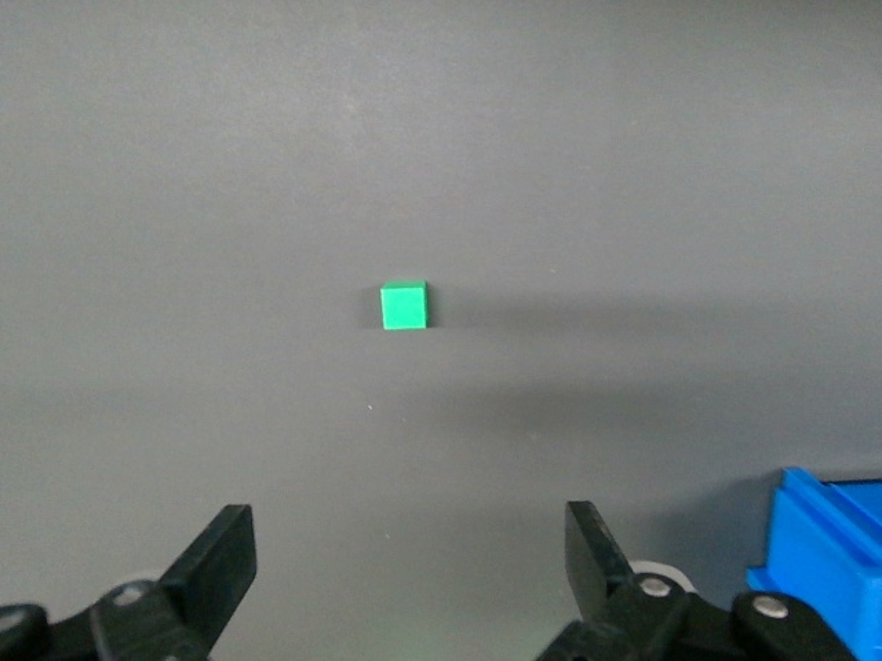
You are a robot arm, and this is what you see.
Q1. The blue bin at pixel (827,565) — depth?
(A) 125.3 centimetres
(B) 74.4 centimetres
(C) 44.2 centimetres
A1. C

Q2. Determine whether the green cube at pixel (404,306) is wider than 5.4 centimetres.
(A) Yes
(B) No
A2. B

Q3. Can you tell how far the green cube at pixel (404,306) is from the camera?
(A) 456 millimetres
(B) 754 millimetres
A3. A

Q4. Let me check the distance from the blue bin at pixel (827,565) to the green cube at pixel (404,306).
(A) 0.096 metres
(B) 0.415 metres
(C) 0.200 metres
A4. B

